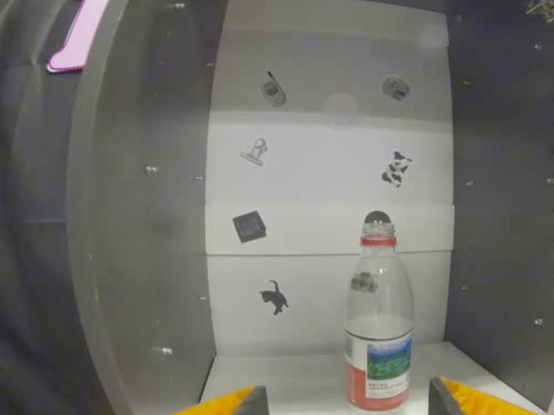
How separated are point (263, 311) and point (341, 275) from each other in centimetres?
12.6

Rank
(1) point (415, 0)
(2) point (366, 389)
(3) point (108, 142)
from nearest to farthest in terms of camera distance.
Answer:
(3) point (108, 142) < (2) point (366, 389) < (1) point (415, 0)

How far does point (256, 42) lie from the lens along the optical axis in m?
0.474

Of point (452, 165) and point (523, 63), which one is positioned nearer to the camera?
point (523, 63)

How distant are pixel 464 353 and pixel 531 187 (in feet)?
0.957

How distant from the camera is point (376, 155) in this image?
48.1 centimetres

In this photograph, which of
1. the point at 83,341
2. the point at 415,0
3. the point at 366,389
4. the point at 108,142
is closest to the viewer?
the point at 108,142

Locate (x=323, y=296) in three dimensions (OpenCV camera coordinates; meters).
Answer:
(0.064, 0.144, 0.480)

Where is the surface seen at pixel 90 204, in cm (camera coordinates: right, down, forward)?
(-10.5, -0.2, 17.5)

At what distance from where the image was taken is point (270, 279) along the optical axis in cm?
48.0

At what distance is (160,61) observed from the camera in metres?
0.257

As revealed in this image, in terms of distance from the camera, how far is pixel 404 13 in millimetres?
471

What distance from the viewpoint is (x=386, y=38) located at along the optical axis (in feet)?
1.565

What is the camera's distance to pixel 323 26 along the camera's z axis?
0.475 metres

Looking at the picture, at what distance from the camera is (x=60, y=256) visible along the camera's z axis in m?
0.578

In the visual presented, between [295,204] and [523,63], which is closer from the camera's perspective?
[523,63]

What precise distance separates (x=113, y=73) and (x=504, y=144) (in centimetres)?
39.8

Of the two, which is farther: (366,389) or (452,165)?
(452,165)

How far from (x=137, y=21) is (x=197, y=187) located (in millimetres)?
257

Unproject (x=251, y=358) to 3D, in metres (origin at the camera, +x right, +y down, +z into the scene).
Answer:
(-0.046, 0.247, 0.465)

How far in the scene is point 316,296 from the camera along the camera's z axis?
0.481 m

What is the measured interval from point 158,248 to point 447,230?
404 mm

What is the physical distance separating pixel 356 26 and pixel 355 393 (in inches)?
22.20
